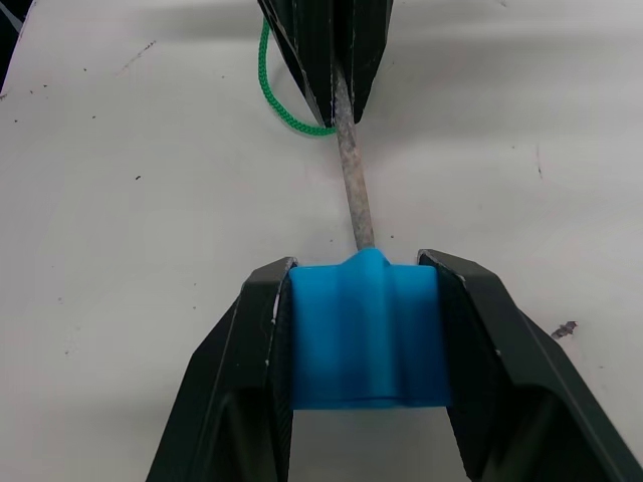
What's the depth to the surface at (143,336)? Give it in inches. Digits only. 4
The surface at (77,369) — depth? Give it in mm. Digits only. 95
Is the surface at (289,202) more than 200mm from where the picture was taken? No.
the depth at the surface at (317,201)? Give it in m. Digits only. 0.11
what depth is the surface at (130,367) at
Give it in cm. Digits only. 9
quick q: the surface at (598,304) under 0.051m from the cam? No.
